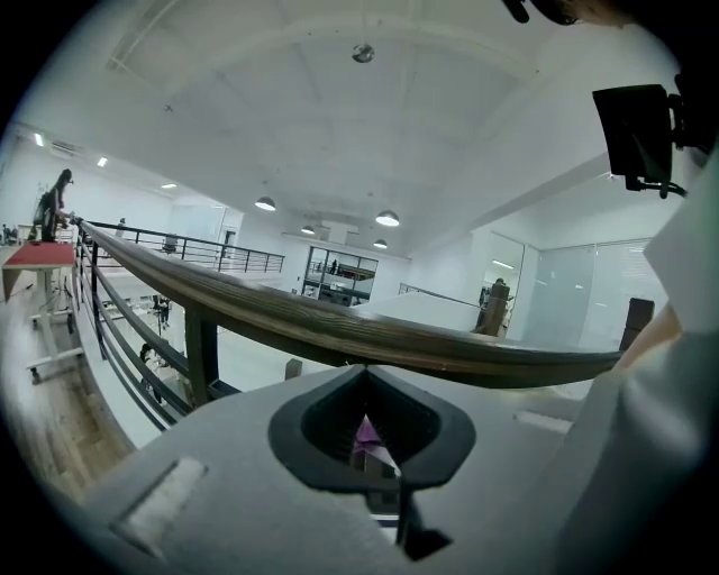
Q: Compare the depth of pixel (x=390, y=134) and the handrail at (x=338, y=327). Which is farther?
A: pixel (x=390, y=134)
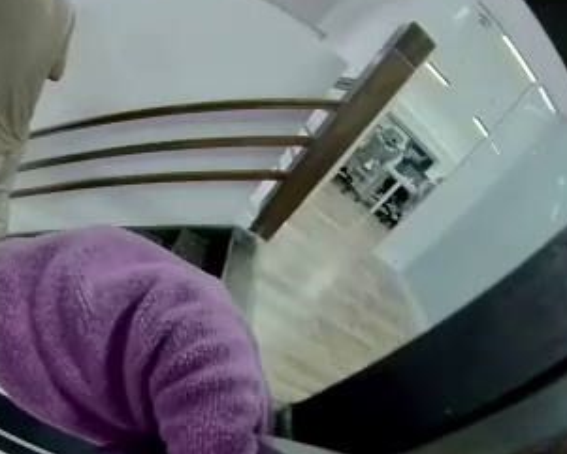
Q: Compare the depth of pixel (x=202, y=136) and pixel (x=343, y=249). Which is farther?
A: pixel (x=343, y=249)
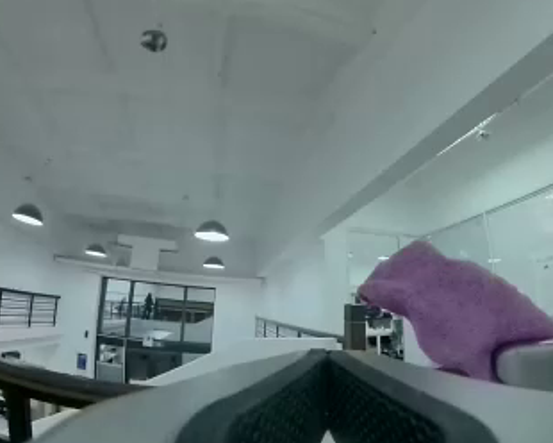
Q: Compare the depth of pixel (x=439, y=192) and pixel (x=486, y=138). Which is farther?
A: pixel (x=439, y=192)
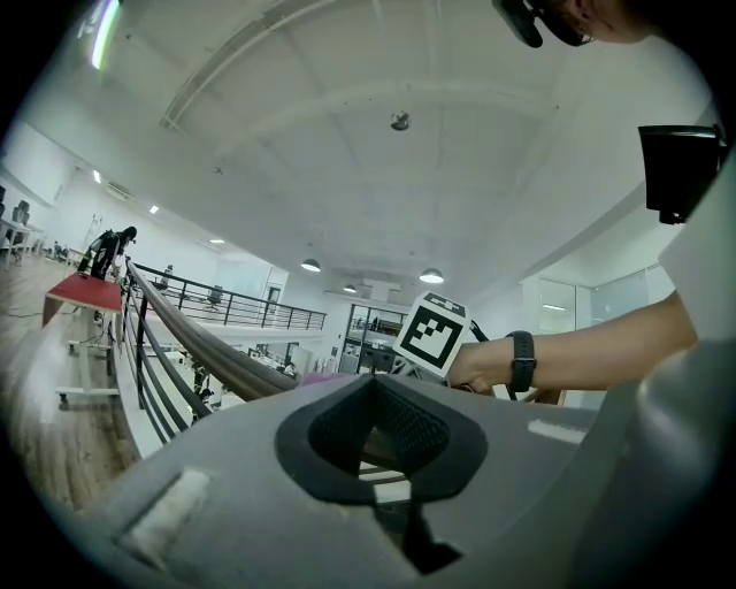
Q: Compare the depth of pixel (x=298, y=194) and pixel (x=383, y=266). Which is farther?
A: pixel (x=383, y=266)
